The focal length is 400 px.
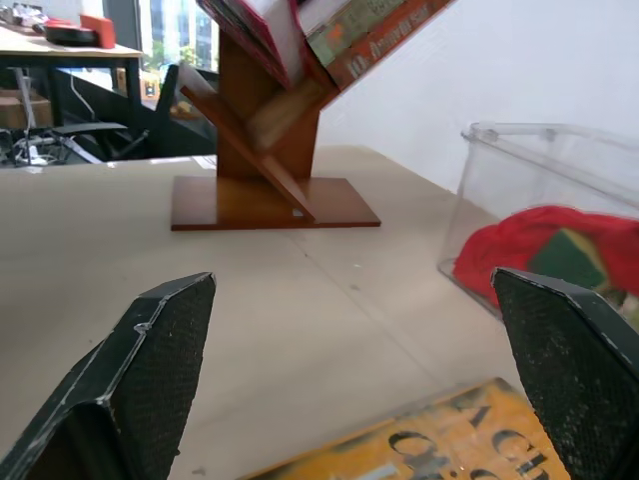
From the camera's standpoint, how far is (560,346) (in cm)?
7.3

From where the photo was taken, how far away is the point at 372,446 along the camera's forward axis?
253 mm

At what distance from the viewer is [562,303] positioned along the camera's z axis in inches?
2.86

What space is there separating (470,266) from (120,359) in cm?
42.5

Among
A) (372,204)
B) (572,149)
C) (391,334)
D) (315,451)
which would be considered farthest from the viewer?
(372,204)

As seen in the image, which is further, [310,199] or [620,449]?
[310,199]

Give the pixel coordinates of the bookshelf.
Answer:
(269, 190)

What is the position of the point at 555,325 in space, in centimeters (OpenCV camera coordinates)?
(4.6, 1.6, 7.4)

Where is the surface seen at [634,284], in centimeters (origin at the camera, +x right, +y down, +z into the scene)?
(25.4, 3.4, 30.9)

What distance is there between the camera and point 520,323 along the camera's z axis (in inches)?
3.45

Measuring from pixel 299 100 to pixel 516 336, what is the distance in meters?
0.47

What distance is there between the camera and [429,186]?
0.72 meters

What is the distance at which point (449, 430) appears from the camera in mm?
268

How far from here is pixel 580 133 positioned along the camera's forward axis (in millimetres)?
493

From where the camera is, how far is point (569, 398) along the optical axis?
71mm

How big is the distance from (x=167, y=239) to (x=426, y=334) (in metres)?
0.32

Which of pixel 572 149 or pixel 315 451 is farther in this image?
pixel 572 149
